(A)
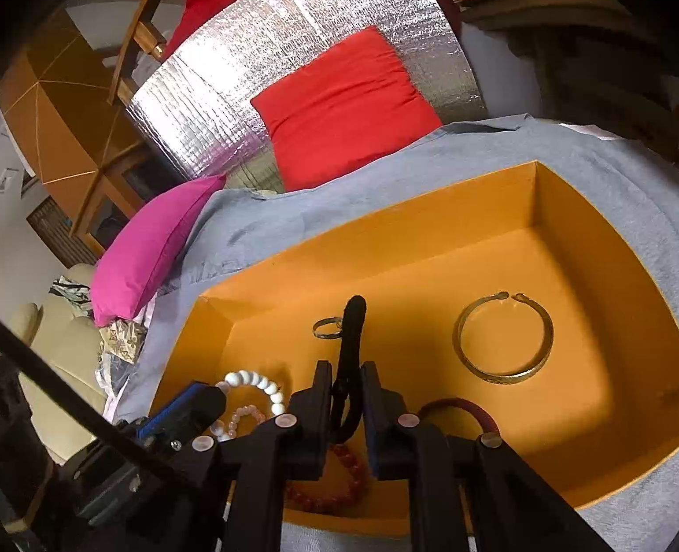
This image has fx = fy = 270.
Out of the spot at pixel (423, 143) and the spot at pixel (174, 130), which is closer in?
The spot at pixel (423, 143)
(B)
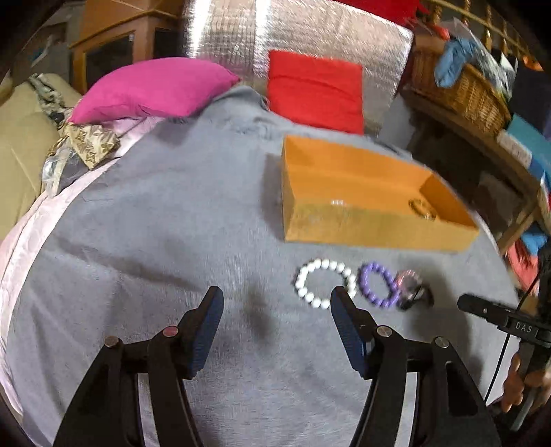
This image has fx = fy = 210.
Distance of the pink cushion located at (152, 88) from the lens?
28.4 cm
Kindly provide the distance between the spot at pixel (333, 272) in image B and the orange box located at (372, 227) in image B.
7.3 cm
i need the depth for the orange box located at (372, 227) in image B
23.5 cm
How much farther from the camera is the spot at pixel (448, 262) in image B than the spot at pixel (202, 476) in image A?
22.1 cm
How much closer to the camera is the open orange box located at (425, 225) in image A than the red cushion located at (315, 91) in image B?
45.4 cm
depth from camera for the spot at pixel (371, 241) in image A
21.8 cm
